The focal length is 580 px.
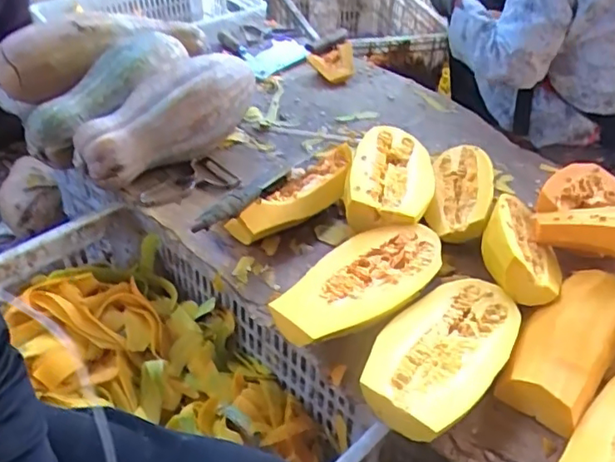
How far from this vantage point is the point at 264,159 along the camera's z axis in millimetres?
934

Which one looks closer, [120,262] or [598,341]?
[598,341]

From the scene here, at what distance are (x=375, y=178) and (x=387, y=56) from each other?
56.6cm

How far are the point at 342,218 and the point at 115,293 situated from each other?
0.331 m

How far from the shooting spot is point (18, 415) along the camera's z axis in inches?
14.62

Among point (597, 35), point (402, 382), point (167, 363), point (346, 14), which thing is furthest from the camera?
point (346, 14)

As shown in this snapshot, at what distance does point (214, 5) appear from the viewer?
5.150 ft

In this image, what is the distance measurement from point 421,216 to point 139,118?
42.7cm

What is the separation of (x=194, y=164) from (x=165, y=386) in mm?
345

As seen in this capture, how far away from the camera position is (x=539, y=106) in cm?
116.5

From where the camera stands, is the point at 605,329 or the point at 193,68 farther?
the point at 193,68

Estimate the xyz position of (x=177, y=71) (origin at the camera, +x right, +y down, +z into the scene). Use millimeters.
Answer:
(-191, -234, 851)

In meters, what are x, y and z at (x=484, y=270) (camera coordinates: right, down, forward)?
(0.218, 0.049, 0.715)

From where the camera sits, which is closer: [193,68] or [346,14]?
[193,68]

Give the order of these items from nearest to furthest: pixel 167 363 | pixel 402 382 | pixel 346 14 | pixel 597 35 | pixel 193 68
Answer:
1. pixel 402 382
2. pixel 167 363
3. pixel 193 68
4. pixel 597 35
5. pixel 346 14

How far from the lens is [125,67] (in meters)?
0.901

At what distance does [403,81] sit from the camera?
1.100 m

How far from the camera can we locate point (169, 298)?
33.52 inches

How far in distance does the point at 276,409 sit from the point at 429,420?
0.878 feet

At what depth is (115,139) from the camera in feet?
2.635

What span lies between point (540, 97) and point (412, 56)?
333 millimetres

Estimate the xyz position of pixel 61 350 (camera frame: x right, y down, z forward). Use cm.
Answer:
(-31.3, 15.2, 73.9)

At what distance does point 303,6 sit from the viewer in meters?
1.532
